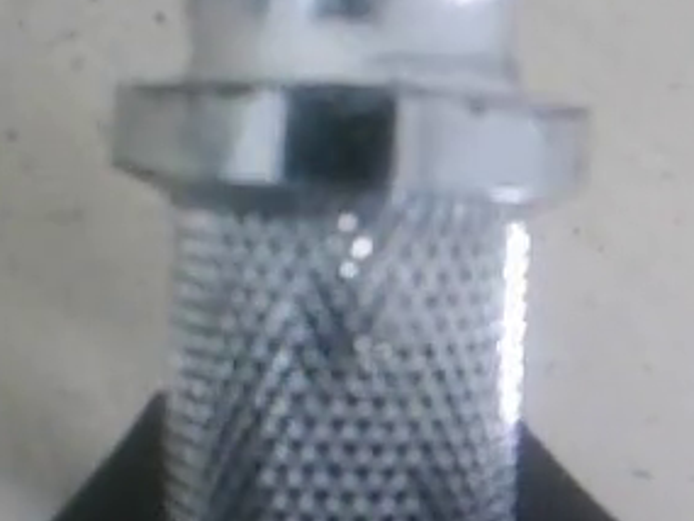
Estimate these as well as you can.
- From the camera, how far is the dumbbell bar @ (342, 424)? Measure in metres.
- Looking through the camera, the dumbbell bar @ (342, 424) is about 0.082 m away.
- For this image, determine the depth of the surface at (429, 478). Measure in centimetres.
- From the lens, the surface at (429, 478) is about 8.3 cm away.
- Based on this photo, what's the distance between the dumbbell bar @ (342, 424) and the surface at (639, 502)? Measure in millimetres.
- The segment joining the dumbbell bar @ (342, 424) and the surface at (639, 502) has a length of 80 mm.
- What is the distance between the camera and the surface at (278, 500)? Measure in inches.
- Relative to the camera, the surface at (278, 500) sits at a depth of 3.3 in.
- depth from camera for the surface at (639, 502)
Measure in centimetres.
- From where the picture was taken, the surface at (639, 502) is about 15.0 cm away.
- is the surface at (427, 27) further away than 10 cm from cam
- No.
